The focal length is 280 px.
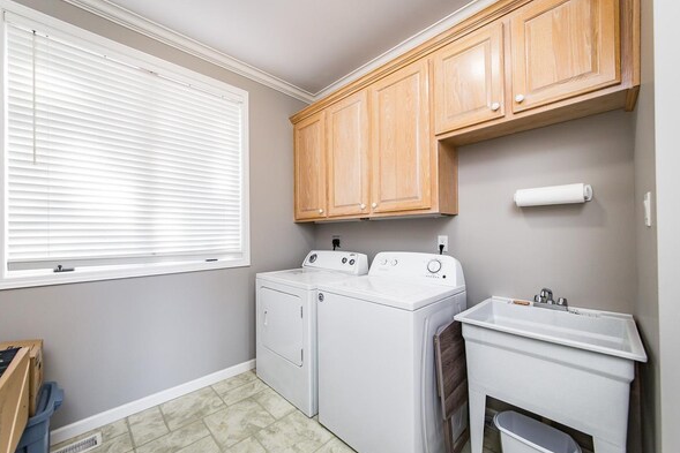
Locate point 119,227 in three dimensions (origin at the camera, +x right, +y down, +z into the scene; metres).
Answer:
(-1.54, 0.01, 1.86)

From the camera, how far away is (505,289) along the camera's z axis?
1.79 m

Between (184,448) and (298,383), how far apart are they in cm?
74

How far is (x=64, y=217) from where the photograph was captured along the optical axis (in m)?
1.66

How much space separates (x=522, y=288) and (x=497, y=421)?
748 mm

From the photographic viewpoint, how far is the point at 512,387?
1267 millimetres

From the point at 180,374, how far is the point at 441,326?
198 cm

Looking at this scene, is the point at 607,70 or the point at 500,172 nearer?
the point at 607,70

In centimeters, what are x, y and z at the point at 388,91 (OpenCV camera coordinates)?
(34, -97, 201)

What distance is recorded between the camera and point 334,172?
7.93 ft

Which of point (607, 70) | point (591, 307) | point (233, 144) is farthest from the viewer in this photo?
point (233, 144)

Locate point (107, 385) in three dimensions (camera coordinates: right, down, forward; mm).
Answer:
(-1560, 1068, 1787)

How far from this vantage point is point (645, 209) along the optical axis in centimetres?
105

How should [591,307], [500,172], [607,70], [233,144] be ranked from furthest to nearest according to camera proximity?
[233,144]
[500,172]
[591,307]
[607,70]

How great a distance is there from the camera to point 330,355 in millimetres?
1726

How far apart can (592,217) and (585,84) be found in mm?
678

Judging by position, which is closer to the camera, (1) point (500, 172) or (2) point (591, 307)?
(2) point (591, 307)

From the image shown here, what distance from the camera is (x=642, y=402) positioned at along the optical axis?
1237 millimetres

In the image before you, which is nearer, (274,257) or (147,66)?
(147,66)

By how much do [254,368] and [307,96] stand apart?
9.21ft

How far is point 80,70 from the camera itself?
5.63 ft

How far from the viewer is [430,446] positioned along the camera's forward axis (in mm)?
1419

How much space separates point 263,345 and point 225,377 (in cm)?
46
